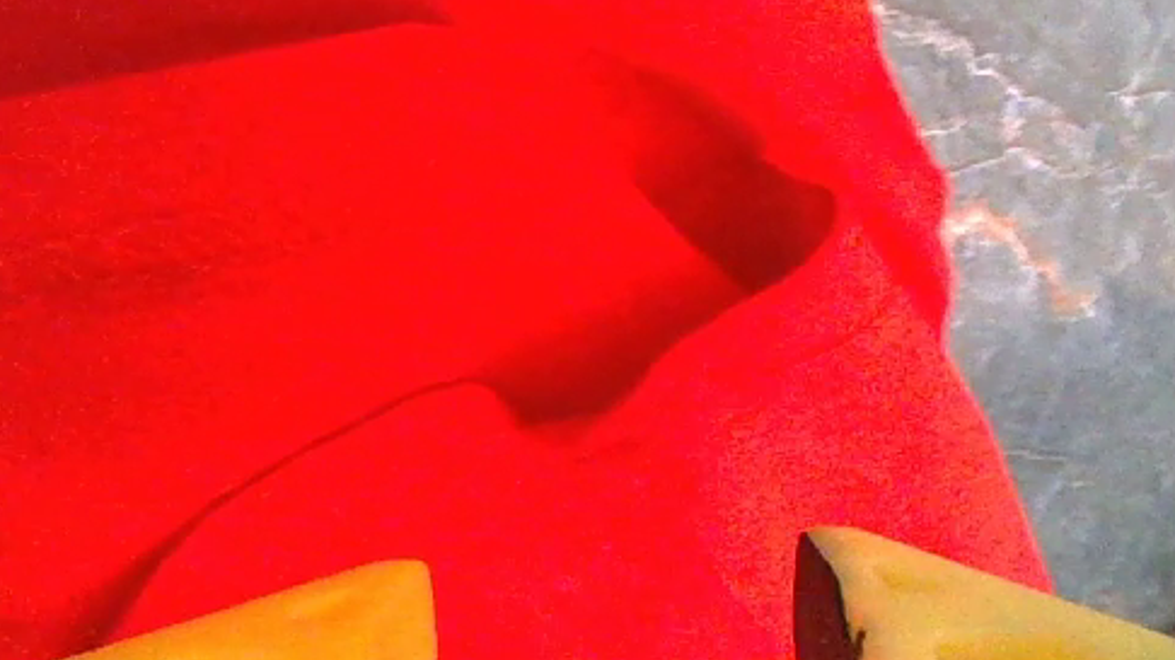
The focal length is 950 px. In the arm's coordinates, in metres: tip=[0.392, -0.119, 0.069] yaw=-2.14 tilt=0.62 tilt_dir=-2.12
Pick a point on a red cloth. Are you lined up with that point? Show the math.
Red cloth: at (320, 228)
Spot straight below the gripper: (390, 349)
Error right in the image ≈ -0.007 m
Error up in the image ≈ 0.020 m
Image right, in the arm's axes = (cos(yaw), sin(yaw)) = (cos(-2.14), sin(-2.14)) = (-0.539, -0.842)
Image up, in the arm's axes = (-sin(yaw), cos(yaw)) = (0.842, -0.539)
Move = error right × image right + error up × image up = -0.007 × (-0.539, -0.842) + 0.020 × (0.842, -0.539) = (0.021, -0.005) m
Goal = tip + move = (0.392, -0.119) + (0.021, -0.005) = (0.413, -0.124) m
Distance to move = √(0.021² + (-0.005)²) = 0.022 m
Lined up (within 0.02 m)? 0.022 ≥ 0.02, so no
